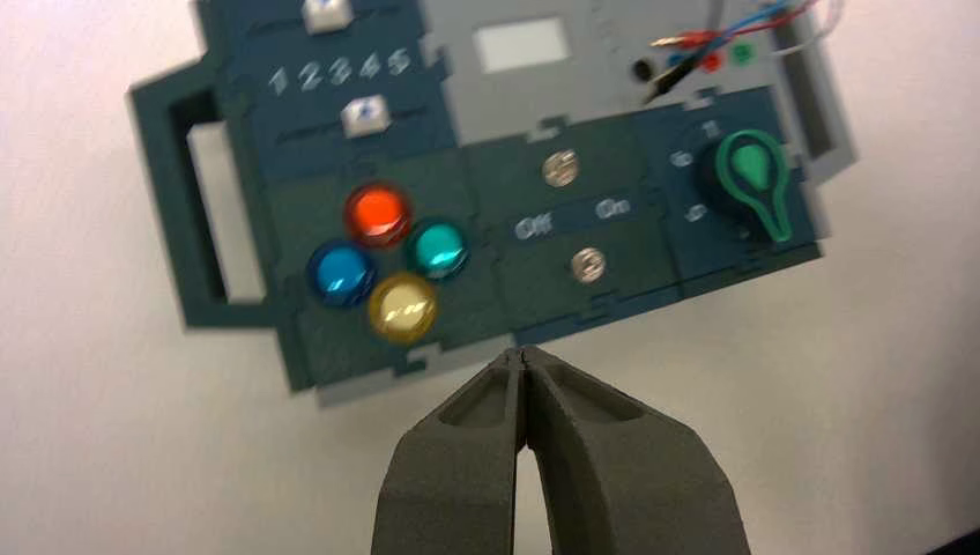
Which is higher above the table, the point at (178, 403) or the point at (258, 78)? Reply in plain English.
The point at (258, 78) is higher.

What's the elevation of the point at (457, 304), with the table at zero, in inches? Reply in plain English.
It's 3.4 in up.

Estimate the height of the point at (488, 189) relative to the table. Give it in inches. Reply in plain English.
Its height is 3.4 in.

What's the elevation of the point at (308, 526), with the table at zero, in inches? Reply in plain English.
Its height is 0.0 in.

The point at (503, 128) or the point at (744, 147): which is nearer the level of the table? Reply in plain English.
It's the point at (503, 128).

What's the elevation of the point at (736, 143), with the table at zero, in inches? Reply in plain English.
Its height is 4.2 in.

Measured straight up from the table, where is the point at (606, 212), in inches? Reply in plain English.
It's 3.4 in up.

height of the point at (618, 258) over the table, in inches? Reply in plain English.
It's 3.4 in up.

